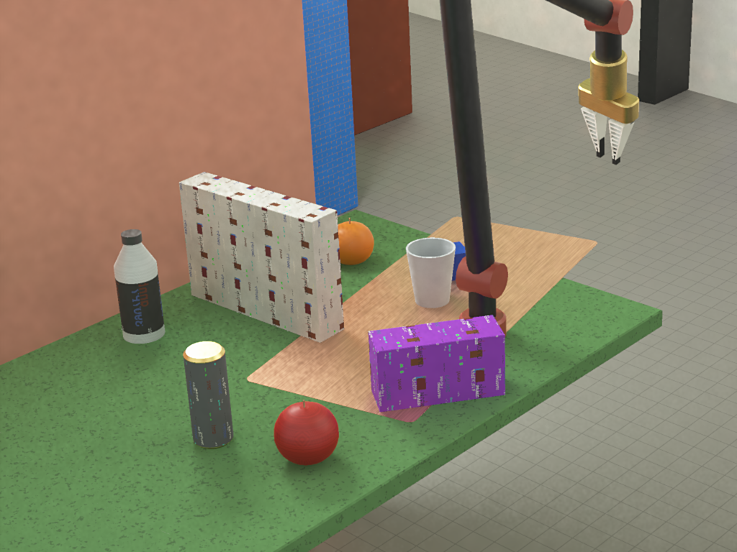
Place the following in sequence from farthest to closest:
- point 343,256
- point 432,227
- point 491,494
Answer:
point 432,227, point 491,494, point 343,256

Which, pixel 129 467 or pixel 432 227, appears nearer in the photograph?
pixel 129 467

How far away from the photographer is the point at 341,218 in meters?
2.524

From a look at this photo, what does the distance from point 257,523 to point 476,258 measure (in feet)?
1.758

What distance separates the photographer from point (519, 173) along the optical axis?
455.3 cm

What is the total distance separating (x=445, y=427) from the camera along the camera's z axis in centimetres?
187.0

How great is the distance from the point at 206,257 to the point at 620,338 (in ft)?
2.106

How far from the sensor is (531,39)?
19.116ft

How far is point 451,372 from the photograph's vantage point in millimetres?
1907

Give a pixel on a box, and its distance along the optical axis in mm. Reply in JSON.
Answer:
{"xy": [437, 363], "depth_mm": 1896}

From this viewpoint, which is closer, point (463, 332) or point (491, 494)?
point (463, 332)

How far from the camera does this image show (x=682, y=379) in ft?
10.889

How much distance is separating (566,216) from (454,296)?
206.0cm

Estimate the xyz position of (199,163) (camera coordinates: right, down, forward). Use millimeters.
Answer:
(-286, -191, 2419)

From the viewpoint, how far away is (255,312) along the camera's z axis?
2.175 metres

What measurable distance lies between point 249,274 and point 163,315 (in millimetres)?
143

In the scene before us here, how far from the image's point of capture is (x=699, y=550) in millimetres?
2724

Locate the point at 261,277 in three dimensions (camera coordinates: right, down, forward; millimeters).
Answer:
(-160, 3, 2136)
